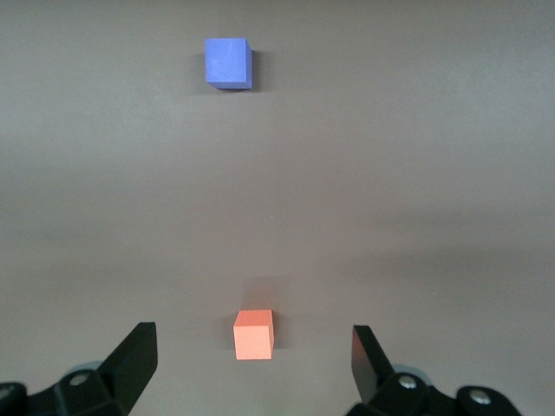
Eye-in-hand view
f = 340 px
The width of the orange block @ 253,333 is 6.8cm.
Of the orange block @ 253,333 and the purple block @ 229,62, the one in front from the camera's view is the purple block.
